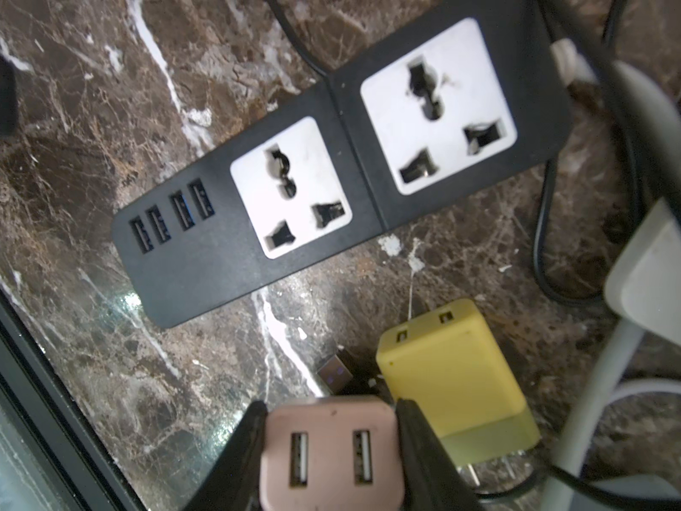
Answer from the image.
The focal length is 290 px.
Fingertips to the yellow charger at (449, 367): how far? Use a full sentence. Distance from the claw tips to the yellow charger at (449, 367) is estimated at 4.1 cm.
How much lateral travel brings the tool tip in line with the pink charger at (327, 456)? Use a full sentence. To line the gripper up with the pink charger at (327, 456), it needs to move 0.2 cm left.
